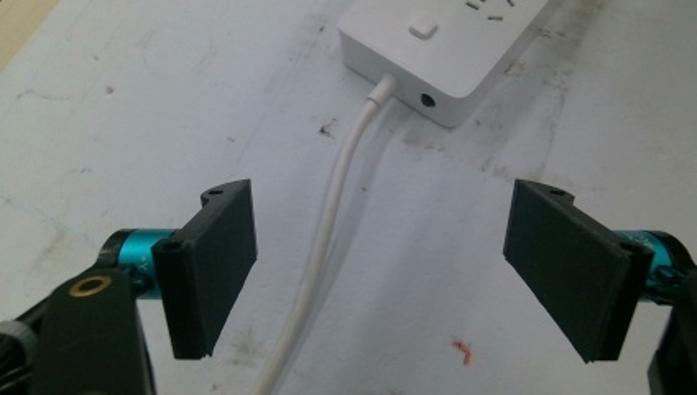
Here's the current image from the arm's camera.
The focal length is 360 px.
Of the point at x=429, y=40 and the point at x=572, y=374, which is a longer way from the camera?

the point at x=429, y=40

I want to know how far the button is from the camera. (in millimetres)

approximately 187mm

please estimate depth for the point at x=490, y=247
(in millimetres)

approximately 179mm

